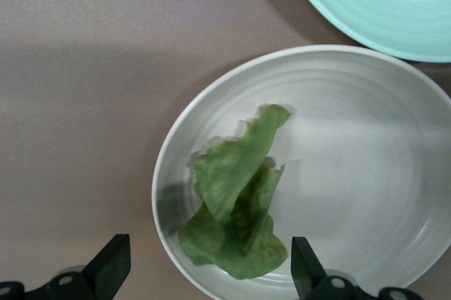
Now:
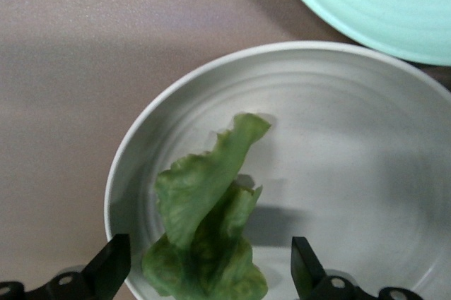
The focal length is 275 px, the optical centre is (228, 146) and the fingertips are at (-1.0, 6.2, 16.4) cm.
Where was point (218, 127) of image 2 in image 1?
[246, 116]
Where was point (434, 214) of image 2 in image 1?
[425, 185]
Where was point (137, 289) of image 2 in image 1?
[177, 258]
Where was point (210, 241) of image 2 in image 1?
[243, 211]
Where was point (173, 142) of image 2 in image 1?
[207, 131]
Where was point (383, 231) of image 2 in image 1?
[383, 201]
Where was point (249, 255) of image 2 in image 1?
[270, 227]
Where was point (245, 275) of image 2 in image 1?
[269, 243]
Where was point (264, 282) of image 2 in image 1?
[284, 249]
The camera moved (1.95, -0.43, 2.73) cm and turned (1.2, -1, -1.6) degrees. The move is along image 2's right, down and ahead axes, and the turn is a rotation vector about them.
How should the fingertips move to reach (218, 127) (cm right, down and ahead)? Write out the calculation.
Same point in image 1: (246, 116)
Lens distortion: small
Without the rotation = (246, 116) rotated by (-1.2, 1, 1.6) degrees = (252, 122)
Parallax in x = 252 - 218 = 34 px
Pixels from centre = 252 - 228 = 24 px
Depth = (focal length × move right - pixels from centre × move ahead) / parallax = (275 × 1.95 - 24 × 2.73) / 34 = (536.25 - 65.52) / 34 = 470.73 / 34 = 13.8 cm
Right of the camera = (x - centre x) × depth / focal length = (218 - 228) × 13.8 / 275 = -0.5 cm
Down from the camera = (y - centre y) × depth / focal length = (127 - 146) × 13.8 / 275 = -1.0 cm
Offset = (right, down, depth) - fingertips = (-0.5, -1.0, 13.8) - (-1.0, 6.2, 16.4) = (0.5, -7.2, -2.6) cm
Would the fingertips close on that exact spot? no
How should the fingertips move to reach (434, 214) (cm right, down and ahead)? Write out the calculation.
Same point in image 1: (425, 185)
Lens distortion: small
Without the rotation = (425, 185) rotated by (-1.2, 1, 1.6) degrees = (432, 197)
Parallax in y = 197 - 214 = -17 px
Pixels from centre = 197 - 146 = 51 px
Depth = (focal length × move down - pixels from centre × move ahead) / parallax = (275 × (-0.43) - 51 × 2.73) / (-17) = (-118.25 - 139.23) / (-17) = -257.48 / (-17) = 15.1 cm
Right of the camera ≈ 11.5 cm
Down from the camera ≈ 3.8 cm
Offset = (right, down, depth) - fingertips = (11.5, 3.8, 15.1) - (-1.0, 6.2, 16.4) = (12.5, -2.4, -1.3) cm
Would the fingertips close on that exact spot? no
